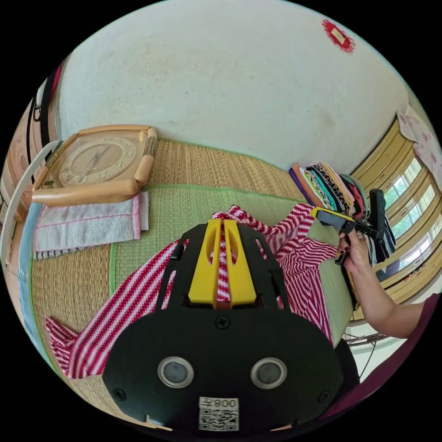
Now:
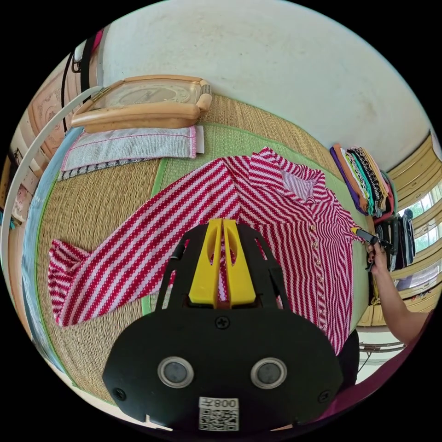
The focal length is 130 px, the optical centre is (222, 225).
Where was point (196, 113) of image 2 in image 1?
[134, 189]
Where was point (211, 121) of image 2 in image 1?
[157, 182]
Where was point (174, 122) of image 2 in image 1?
[118, 198]
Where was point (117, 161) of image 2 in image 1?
[76, 248]
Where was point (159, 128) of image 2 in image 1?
[106, 205]
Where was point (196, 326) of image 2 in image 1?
on the gripper
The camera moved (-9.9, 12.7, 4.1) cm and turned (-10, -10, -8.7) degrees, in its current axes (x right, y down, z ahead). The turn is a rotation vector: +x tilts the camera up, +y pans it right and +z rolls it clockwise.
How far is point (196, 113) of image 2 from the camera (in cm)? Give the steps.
Same point in image 1: (134, 189)
Lens distortion: too large to triangulate
Depth by eye ≈ 28.1 cm
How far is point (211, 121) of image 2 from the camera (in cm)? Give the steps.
Same point in image 1: (157, 182)
Lens distortion: too large to triangulate
Depth by eye ≈ 41.1 cm
